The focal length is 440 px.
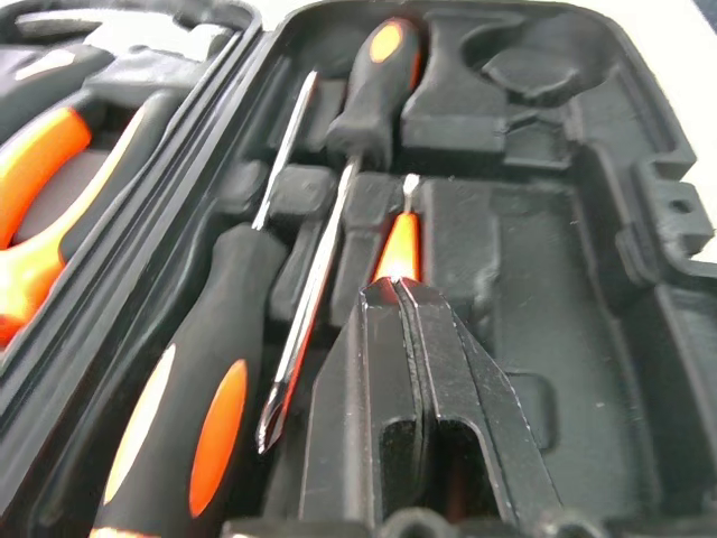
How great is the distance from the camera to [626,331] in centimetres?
11.0

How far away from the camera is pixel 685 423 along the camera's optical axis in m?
0.09

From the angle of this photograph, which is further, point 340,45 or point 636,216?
point 340,45

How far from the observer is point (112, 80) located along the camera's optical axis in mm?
165

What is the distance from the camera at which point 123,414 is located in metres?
0.09

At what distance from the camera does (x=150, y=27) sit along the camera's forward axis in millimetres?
195

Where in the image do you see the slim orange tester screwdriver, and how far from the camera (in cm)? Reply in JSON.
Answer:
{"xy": [397, 248], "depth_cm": 11.2}

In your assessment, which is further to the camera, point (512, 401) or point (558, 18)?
point (558, 18)

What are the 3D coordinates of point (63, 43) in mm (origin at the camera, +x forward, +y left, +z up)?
(199, 134, 104)

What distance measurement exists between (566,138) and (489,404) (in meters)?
0.11

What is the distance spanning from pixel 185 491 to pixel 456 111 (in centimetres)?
13.0

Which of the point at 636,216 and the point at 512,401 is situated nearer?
the point at 512,401

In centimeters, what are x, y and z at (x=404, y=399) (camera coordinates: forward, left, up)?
(6.9, -0.7, -2.0)

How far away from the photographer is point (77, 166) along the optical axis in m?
0.14

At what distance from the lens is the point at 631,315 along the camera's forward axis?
0.11 m

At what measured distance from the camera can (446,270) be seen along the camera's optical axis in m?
0.10

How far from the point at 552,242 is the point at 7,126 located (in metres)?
0.18

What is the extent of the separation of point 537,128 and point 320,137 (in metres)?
0.07
